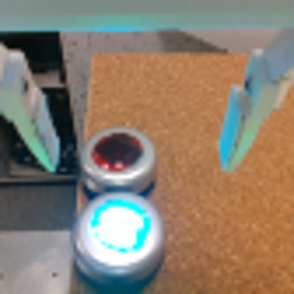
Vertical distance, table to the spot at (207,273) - 0 cm
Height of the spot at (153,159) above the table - 4 cm
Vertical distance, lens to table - 27 cm
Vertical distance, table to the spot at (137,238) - 4 cm
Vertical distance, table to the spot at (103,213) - 4 cm
